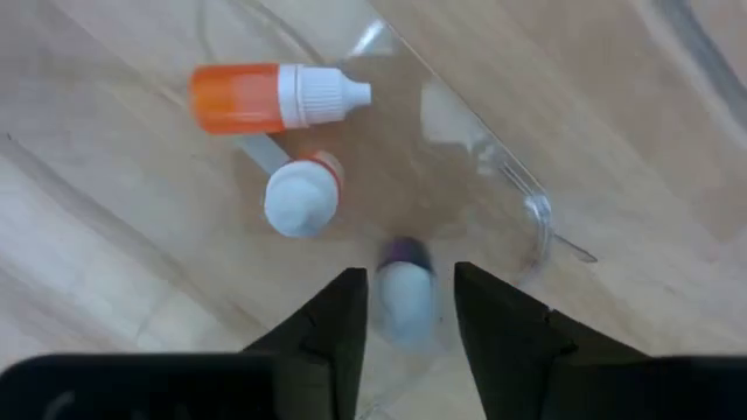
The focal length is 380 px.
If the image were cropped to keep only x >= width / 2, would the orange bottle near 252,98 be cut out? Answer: yes
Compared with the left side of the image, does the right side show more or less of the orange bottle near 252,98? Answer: less
